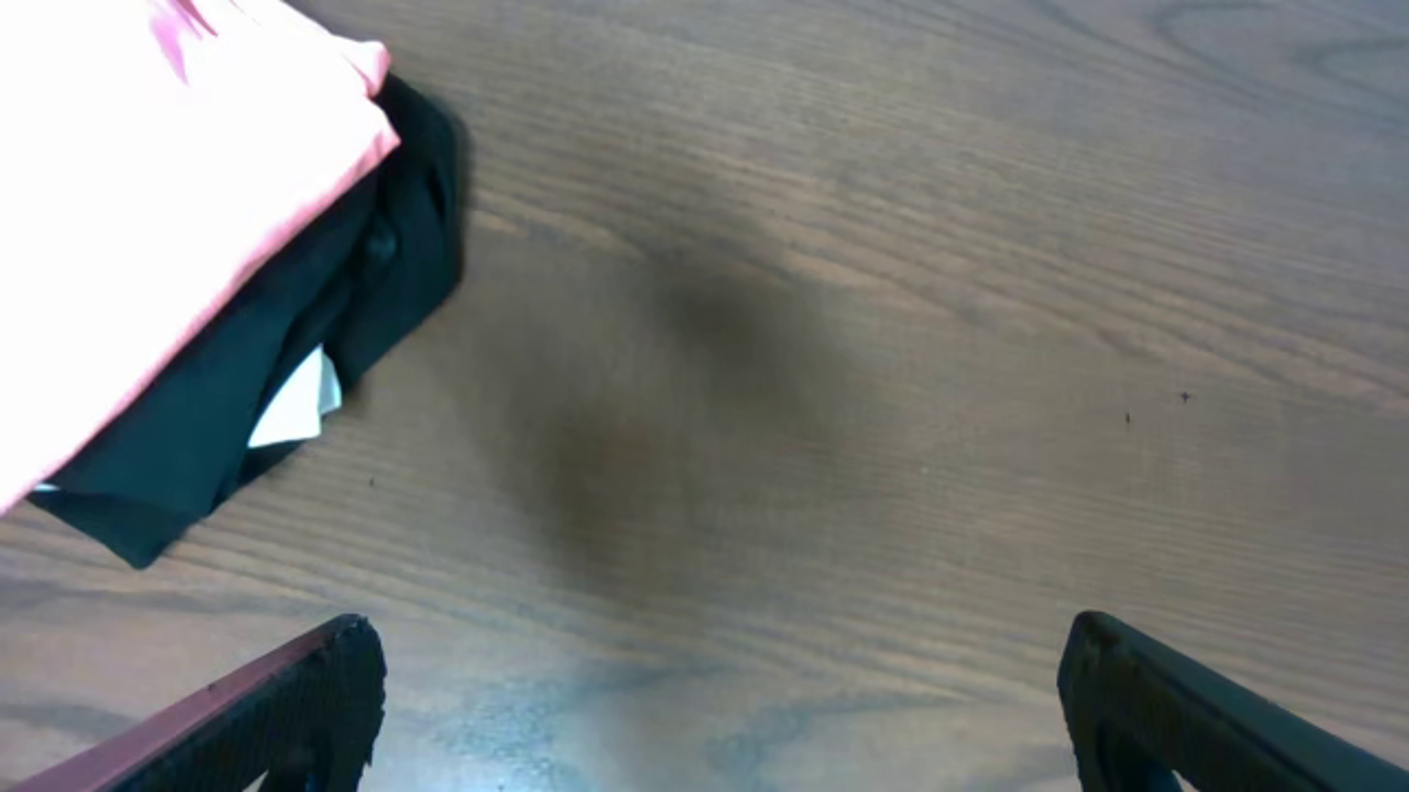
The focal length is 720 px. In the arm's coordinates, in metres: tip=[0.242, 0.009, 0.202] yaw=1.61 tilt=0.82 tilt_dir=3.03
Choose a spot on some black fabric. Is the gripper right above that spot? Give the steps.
Black fabric: at (359, 278)
Going straight down, the gripper lands at: (627, 655)
Gap right in the picture ~ -0.116 m
Gap up in the picture ~ 0.142 m
Picture right, in the arm's axes = (cos(yaw), sin(yaw)) = (cos(1.61), sin(1.61)) = (-0.039, 0.999)
Picture up, in the arm's axes = (-sin(yaw), cos(yaw)) = (-0.999, -0.039)
Move = gap right * picture right + gap up * picture up = -0.116 * (-0.039, 0.999) + 0.142 * (-0.999, -0.039) = (-0.137, -0.121) m
Target = tip + move = (0.242, 0.009) + (-0.137, -0.121) = (0.105, -0.112) m
Length of the move = sqrt((-0.137)**2 + (-0.121)**2) = 0.183 m
Lined up (within 0.02 m)? 0.183 >= 0.02, so no
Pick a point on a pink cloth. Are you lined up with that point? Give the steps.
Pink cloth: at (192, 128)
Going straight down, the gripper lands at: (627, 655)
Gap right in the picture ~ -0.144 m
Gap up in the picture ~ 0.150 m
Picture right, in the arm's axes = (cos(yaw), sin(yaw)) = (cos(1.61), sin(1.61)) = (-0.039, 0.999)
Picture up, in the arm's axes = (-sin(yaw), cos(yaw)) = (-0.999, -0.039)
Move = gap right * picture right + gap up * picture up = -0.144 * (-0.039, 0.999) + 0.150 * (-0.999, -0.039) = (-0.144, -0.150) m
Target = tip + move = (0.242, 0.009) + (-0.144, -0.150) = (0.098, -0.141) m
Length of the move = sqrt((-0.144)**2 + (-0.150)**2) = 0.208 m
Lined up (within 0.02 m)? 0.208 >= 0.02, so no
